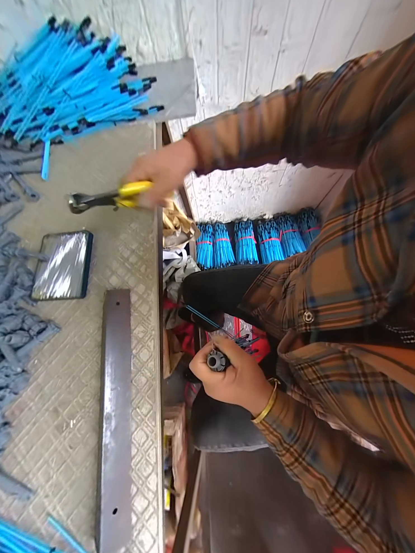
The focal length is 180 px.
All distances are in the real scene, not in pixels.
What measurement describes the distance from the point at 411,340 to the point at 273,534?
1296 millimetres

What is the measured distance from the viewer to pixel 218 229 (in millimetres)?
1084

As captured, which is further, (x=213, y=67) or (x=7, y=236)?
(x=213, y=67)

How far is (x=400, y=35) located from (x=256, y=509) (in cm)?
176.5

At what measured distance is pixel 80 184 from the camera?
378 mm

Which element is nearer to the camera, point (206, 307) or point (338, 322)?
point (338, 322)

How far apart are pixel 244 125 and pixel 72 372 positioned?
0.458 meters

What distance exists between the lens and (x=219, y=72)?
0.461 metres

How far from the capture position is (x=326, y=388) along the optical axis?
21.4 cm

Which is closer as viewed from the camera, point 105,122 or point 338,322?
point 338,322

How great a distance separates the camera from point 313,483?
0.684ft

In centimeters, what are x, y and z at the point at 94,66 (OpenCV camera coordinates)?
(-22.8, -42.2, 36.0)

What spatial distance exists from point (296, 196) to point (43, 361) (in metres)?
1.201

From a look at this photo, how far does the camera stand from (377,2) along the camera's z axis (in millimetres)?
387

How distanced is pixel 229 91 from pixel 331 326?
0.660 meters

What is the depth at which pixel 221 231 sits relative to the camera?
106.8 cm

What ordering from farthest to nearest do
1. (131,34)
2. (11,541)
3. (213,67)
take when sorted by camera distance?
(213,67) > (131,34) > (11,541)

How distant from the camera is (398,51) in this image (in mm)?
161

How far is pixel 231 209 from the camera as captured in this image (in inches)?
41.32

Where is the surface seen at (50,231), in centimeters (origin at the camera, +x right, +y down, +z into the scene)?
(-31.8, -9.1, 36.2)

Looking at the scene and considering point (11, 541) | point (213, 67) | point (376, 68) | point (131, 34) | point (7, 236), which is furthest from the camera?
point (213, 67)

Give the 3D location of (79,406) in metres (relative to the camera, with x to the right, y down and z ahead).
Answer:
(-0.194, 0.196, 0.270)

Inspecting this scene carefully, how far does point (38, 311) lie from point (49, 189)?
0.844 ft
